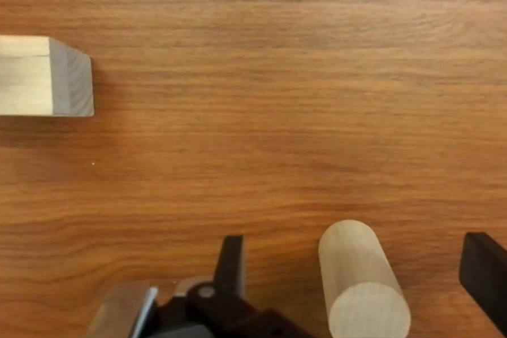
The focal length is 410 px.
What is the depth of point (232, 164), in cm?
21.2
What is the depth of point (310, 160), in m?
0.21
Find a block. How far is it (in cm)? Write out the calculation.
Location: (35, 72)
Opposite edges: (8, 115), (9, 36)
Span in the image = sqrt((9 - 8)**2 + (115 - 36)**2) = 79 px
Real span ~ 3.0 cm
Distance = focal length * real span / span in the image = 410 * 3.0 / 79 = 15.6 cm
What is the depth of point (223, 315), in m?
0.10
